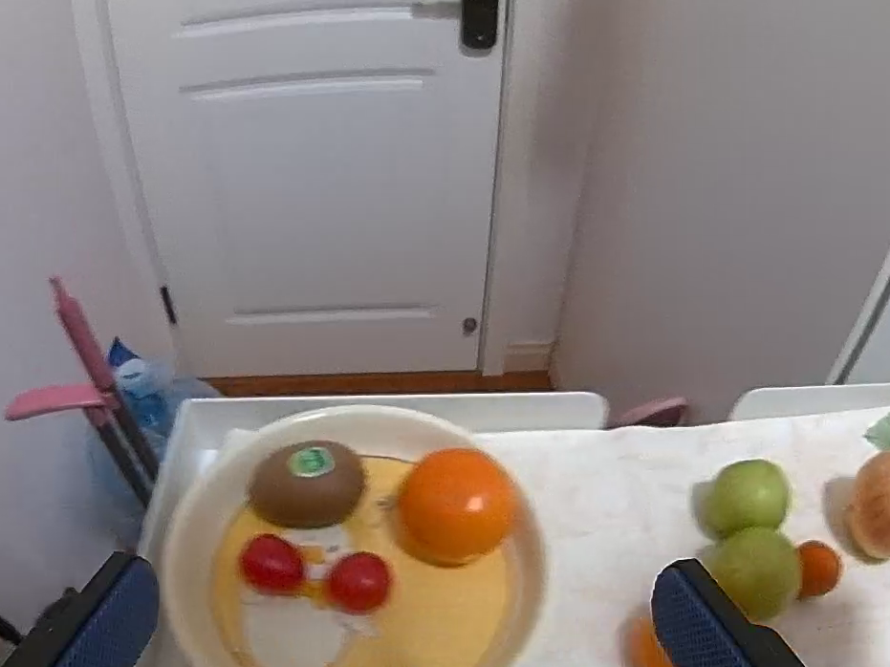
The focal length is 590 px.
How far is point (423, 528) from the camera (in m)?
0.28
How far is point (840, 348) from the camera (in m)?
0.44
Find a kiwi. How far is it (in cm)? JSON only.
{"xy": [314, 482], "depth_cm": 30.0}
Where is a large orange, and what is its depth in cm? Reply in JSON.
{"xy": [457, 503], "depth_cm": 28.1}
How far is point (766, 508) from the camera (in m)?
0.28
